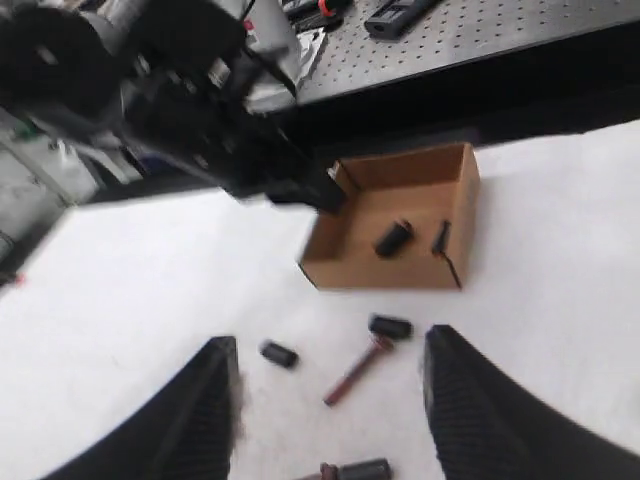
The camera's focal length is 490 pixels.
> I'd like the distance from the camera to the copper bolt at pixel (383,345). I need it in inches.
16.2
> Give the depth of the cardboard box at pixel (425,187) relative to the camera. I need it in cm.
53.2
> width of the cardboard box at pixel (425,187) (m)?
0.152
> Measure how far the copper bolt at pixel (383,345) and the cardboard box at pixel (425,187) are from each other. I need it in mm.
194
